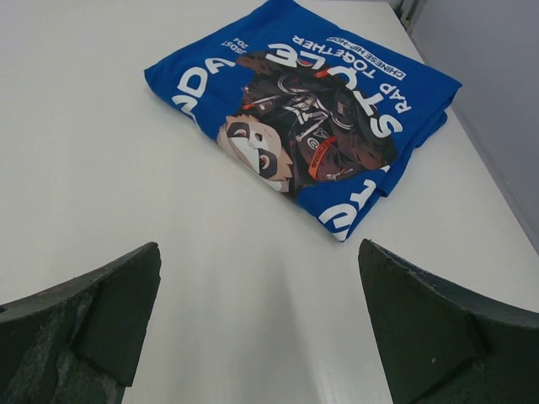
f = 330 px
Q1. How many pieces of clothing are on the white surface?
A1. There is one piece of clothing.

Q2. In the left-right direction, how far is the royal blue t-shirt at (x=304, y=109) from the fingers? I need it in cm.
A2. right 3.5

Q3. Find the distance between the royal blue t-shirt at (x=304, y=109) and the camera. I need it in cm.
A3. 29.2

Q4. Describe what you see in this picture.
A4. A folded blue piece of clothing with a printed cartoon animal and white lettering lies on a white surface, with two dark gripper fingers in the foreground.

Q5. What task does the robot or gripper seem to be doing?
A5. Folding or handling a garment

